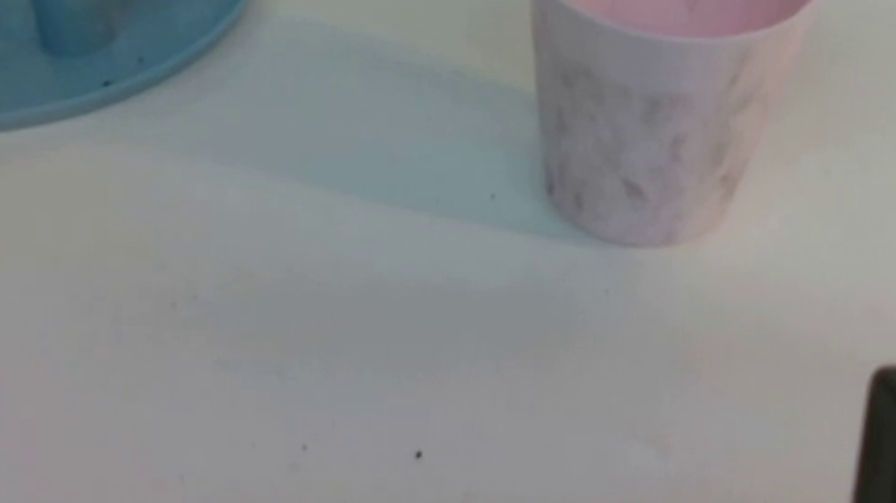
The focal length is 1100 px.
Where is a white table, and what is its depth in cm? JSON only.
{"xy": [377, 382], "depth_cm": 30.1}
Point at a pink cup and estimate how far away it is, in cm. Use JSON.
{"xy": [671, 59], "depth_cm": 28.0}
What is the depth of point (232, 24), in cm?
42.3
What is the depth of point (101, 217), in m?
0.347
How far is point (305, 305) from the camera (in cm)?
32.1
